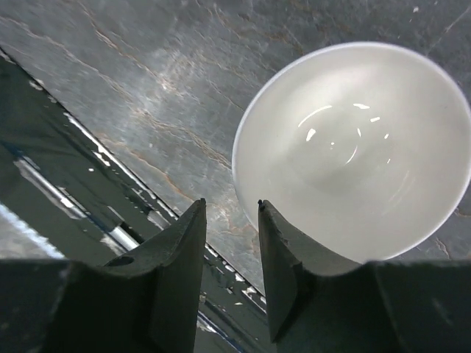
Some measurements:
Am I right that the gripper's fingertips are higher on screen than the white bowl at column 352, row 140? No.
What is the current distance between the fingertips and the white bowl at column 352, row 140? Something like 95 millimetres.
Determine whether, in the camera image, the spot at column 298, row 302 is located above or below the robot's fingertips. In the camera image, the spot at column 298, row 302 is below the robot's fingertips.
